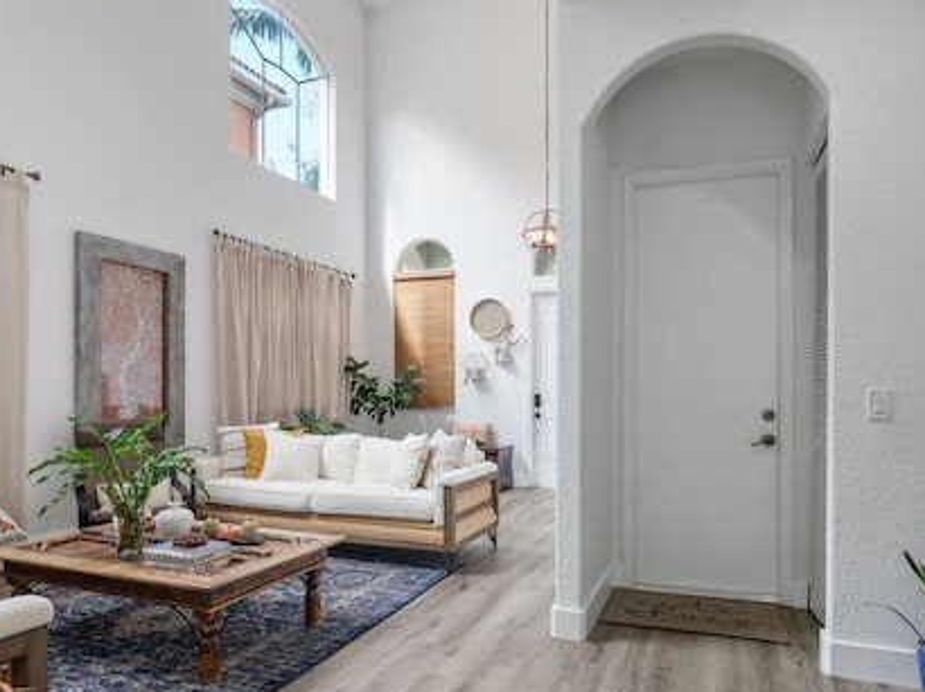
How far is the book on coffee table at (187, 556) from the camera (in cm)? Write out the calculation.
Opposite edges: (142, 555), (232, 554)
True size ≈ 38.3 cm
Apparent size = √((232 − 142)² + (555 − 554)²) = 90 px
Focal length ≈ 690 px
Distance from the camera = focal length × true size ÷ apparent size = 690 × 38.3 ÷ 90 = 293.6 cm
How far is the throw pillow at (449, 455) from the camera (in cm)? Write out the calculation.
Opposite edges: (438, 431), (438, 476)
True size ≈ 31.0 cm
Apparent size = 476 − 431 = 45 px
Distance from the camera = focal length × true size ÷ apparent size = 690 × 31.0 ÷ 45 = 475.3 cm
